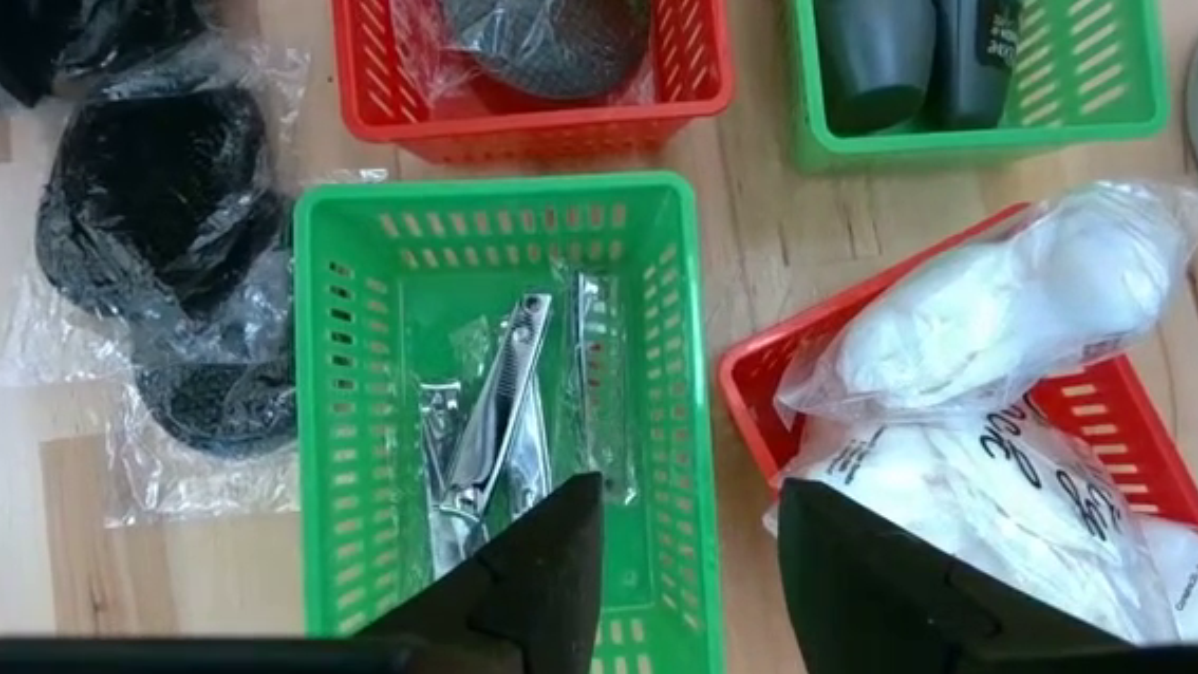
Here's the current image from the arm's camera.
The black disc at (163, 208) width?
3.0in

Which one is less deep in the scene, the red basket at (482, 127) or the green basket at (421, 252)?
The red basket is nearer the lens.

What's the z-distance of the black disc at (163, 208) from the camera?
9.0in from the camera.

